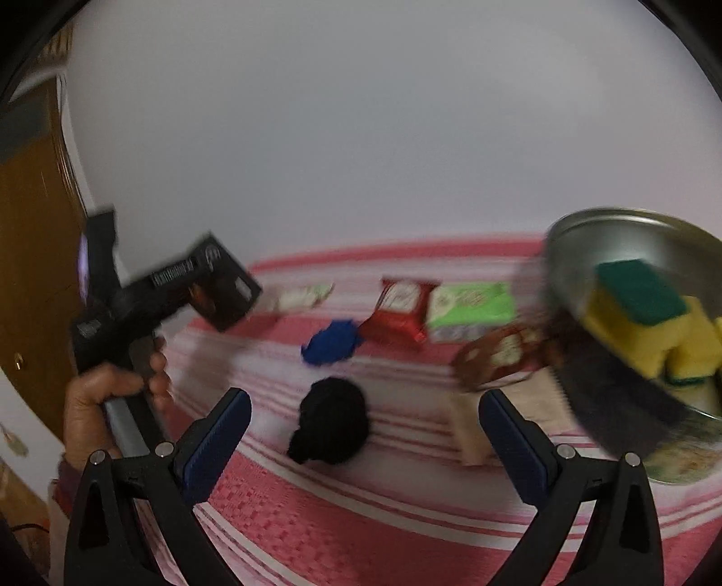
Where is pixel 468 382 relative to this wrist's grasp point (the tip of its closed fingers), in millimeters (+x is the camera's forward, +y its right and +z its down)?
(44, 69, 11)

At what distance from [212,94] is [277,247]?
13.86 inches

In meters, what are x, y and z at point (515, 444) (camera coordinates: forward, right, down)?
(0.075, 0.050, 0.045)

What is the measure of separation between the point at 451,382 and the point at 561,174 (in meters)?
0.308

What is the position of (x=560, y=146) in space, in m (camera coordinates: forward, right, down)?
(0.239, 0.247, -0.204)

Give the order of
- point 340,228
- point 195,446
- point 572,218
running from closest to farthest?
point 195,446, point 572,218, point 340,228

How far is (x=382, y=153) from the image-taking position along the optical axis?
1.146ft

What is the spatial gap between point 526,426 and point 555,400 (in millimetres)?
87

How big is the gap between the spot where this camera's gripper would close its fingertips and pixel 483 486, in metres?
0.086

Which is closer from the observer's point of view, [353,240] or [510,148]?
[510,148]

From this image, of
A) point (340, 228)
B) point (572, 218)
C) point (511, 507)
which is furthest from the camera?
point (340, 228)

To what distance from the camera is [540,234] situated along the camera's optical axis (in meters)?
0.329

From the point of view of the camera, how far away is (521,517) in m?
0.096

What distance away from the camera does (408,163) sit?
1.140ft

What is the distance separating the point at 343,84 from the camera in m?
0.289

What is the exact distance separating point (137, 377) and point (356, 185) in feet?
1.238

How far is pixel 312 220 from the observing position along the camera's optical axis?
47.2cm

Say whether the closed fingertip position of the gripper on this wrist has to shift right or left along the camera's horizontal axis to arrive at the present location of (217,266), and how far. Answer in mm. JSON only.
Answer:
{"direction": "left", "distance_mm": 137}

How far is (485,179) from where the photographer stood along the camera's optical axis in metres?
0.319

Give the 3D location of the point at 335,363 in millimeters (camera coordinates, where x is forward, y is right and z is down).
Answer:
(236, -23, 45)

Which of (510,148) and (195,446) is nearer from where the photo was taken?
(195,446)

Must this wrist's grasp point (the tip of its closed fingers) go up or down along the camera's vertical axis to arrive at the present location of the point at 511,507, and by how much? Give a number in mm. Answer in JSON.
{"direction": "down", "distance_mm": 66}

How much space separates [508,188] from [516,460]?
349 millimetres

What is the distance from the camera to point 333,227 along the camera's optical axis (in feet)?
1.537

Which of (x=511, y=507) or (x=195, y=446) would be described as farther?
(x=511, y=507)

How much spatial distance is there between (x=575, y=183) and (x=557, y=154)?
46 mm

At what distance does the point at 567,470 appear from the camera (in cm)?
5.3
